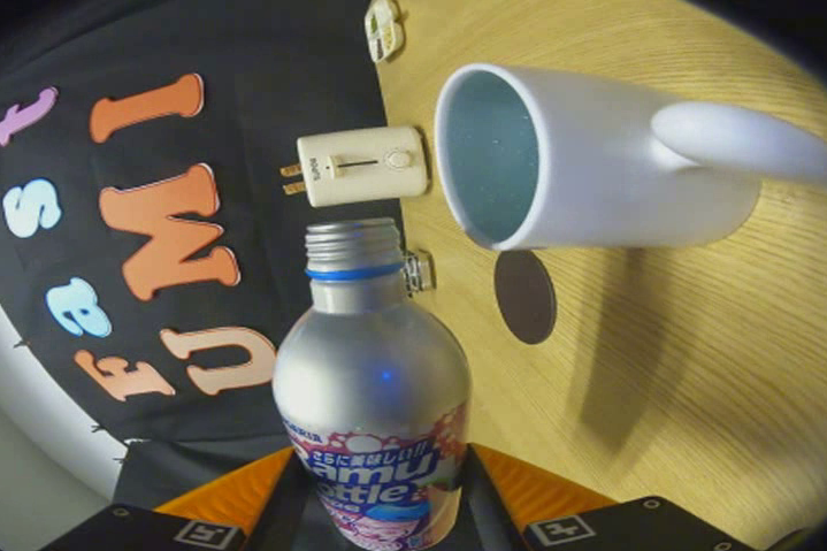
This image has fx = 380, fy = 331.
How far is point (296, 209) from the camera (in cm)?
81.0
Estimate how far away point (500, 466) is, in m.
0.121
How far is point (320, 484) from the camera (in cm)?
12.6
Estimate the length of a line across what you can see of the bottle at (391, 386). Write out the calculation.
Real size ≈ 6.2 cm
Opposite edges: (273, 386), (469, 386)
Size in pixels = 469 - 273 = 196 px
